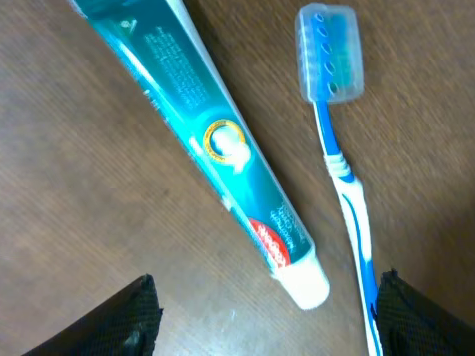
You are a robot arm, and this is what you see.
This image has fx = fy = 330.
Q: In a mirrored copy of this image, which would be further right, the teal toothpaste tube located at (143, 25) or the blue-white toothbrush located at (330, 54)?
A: the teal toothpaste tube
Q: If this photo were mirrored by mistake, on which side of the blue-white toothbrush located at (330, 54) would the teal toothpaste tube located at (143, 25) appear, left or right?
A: right
